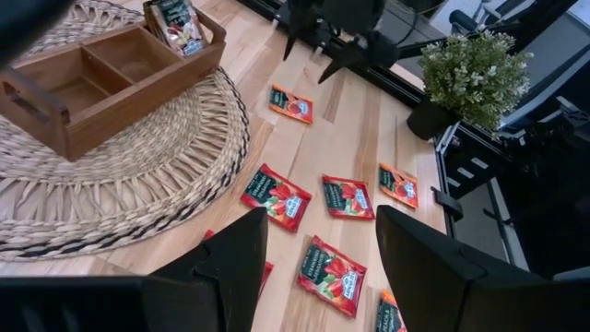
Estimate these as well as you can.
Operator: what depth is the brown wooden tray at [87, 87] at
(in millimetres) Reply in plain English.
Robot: The distance between the lens and the brown wooden tray at [87, 87] is 316 millimetres.
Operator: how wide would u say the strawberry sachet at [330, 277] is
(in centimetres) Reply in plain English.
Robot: The physical width of the strawberry sachet at [330, 277] comes out to 7.6 centimetres.
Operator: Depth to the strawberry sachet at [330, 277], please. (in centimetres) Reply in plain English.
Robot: From where the picture was taken, the strawberry sachet at [330, 277] is about 32.9 centimetres away.
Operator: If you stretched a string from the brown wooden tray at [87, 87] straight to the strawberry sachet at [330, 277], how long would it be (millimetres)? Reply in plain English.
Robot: Taking depth into account, the brown wooden tray at [87, 87] and the strawberry sachet at [330, 277] are 333 millimetres apart.
